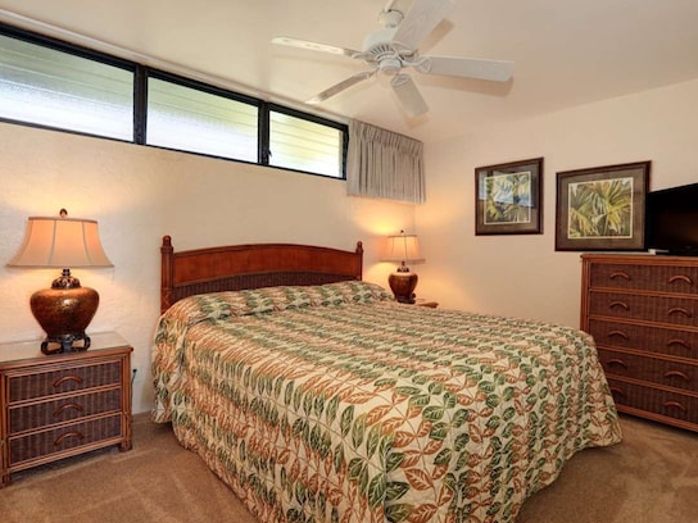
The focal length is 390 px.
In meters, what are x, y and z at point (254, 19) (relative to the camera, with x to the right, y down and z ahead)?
(-0.54, -1.39, 2.28)

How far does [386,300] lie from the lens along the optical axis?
3.59m

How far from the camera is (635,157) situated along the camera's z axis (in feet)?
10.3

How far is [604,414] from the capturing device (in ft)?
7.43

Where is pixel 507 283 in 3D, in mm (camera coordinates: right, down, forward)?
(1614, 228, 3952)

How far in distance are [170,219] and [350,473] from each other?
7.77 feet

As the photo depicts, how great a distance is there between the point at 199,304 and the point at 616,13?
9.68 feet

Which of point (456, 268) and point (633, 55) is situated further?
point (456, 268)

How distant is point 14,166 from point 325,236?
2330 mm

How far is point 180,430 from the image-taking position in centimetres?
242

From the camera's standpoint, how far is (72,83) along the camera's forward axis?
2.61 m

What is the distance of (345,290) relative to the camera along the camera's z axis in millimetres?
3369

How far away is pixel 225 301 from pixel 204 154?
1.24 m

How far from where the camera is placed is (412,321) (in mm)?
2537

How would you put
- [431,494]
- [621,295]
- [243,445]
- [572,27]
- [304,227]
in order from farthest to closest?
1. [304,227]
2. [621,295]
3. [572,27]
4. [243,445]
5. [431,494]

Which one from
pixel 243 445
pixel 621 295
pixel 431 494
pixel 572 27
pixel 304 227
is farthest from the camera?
pixel 304 227

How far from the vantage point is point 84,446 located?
7.30 feet

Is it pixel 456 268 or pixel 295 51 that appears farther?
pixel 456 268

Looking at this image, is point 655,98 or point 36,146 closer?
point 36,146

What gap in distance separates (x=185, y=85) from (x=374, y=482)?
10.0ft

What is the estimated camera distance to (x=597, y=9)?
6.76ft

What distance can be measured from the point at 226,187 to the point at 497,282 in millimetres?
2778

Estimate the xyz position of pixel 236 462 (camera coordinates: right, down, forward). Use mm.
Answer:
(-521, 937, 1855)
